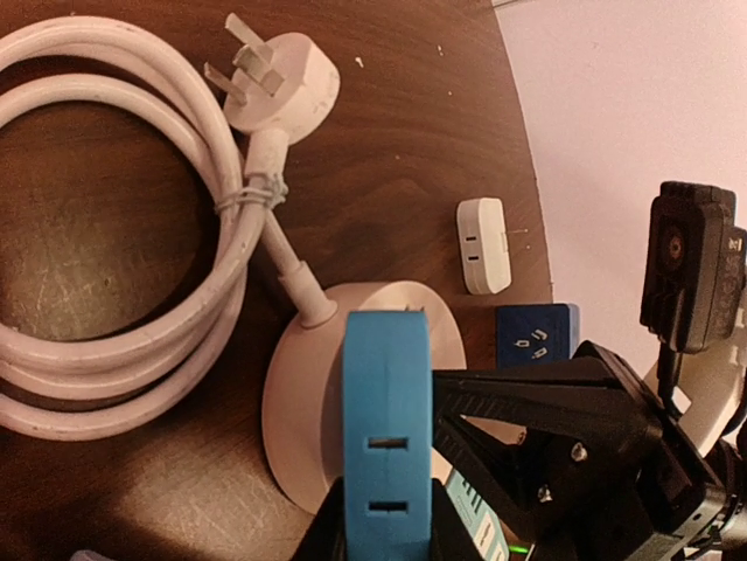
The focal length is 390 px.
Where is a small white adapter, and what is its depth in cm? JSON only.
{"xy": [481, 221], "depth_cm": 24.4}
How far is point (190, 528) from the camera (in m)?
0.10
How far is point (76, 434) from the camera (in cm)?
7.0
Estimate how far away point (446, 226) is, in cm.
23.8
